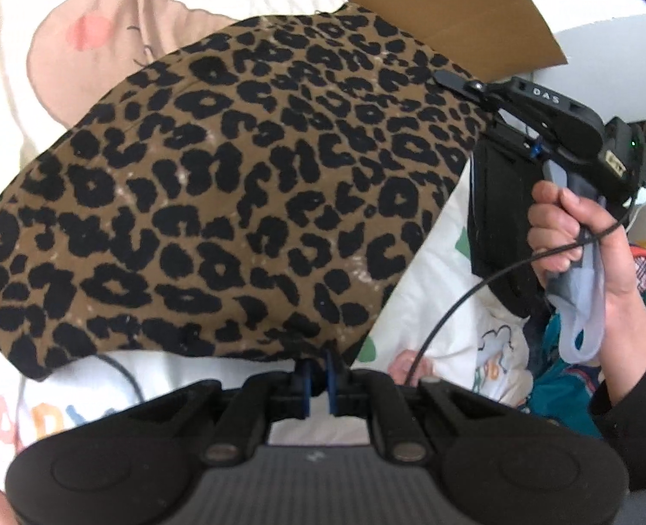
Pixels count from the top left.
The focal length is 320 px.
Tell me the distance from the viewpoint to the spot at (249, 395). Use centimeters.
approx. 8.2 centimeters
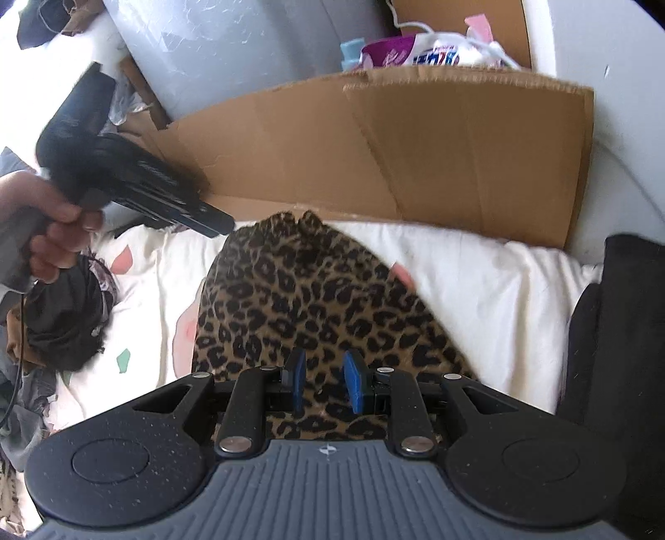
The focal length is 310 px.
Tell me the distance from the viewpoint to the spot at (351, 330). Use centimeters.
approx. 29.4 centimeters
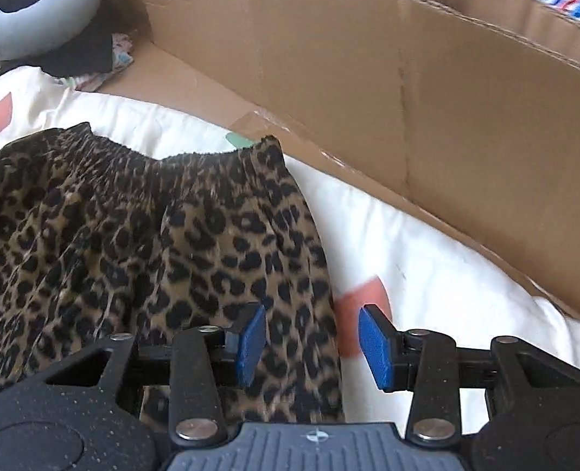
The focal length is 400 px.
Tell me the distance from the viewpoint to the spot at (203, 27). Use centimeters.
approx. 44.3 centimeters
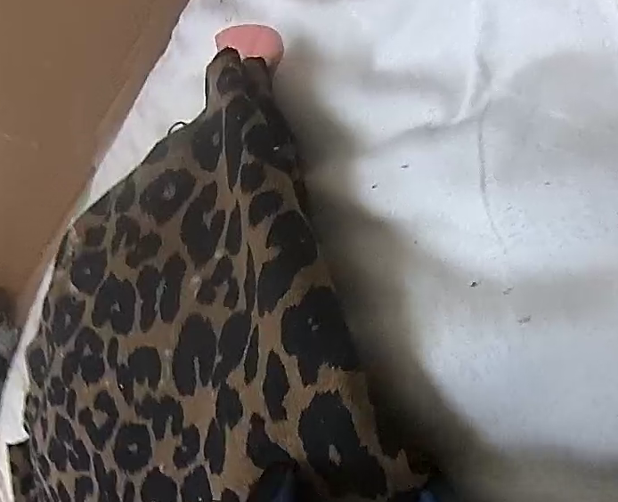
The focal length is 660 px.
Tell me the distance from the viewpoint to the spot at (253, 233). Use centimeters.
approx. 16.4 centimeters
